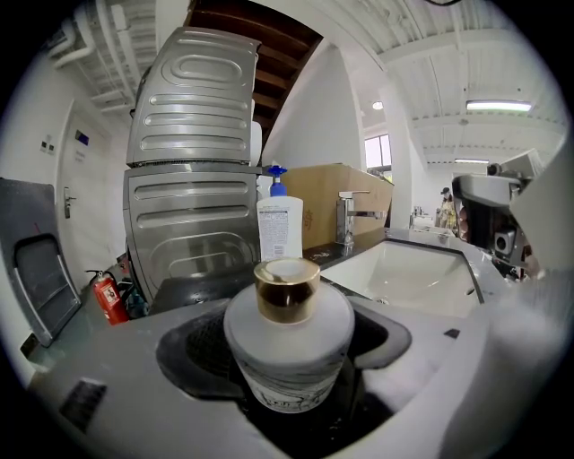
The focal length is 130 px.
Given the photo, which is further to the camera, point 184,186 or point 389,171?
point 389,171

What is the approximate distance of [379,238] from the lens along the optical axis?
18.93 inches

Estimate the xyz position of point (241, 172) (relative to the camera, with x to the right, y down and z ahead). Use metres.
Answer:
(-0.183, -0.227, 0.500)

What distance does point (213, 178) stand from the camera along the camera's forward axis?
445 millimetres

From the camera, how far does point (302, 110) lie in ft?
4.117

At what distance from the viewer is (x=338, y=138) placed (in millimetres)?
991

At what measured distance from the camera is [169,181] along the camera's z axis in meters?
0.360

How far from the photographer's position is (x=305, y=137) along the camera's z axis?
130.6 cm

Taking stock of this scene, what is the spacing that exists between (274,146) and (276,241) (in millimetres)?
2024

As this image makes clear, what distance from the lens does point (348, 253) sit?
1.141ft

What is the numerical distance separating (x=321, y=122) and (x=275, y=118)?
2.556 ft

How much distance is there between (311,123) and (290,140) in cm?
39.6

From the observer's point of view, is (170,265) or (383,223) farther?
(383,223)

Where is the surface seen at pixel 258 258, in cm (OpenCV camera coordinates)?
(-13.1, 13.3, 59.7)

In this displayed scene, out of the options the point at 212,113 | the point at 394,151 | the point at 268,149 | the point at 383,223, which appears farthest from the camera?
the point at 268,149

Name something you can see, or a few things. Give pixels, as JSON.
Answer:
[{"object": "squat frosted white bottle", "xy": [288, 345]}]

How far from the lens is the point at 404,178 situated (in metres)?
1.218

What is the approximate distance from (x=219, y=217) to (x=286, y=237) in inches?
13.95
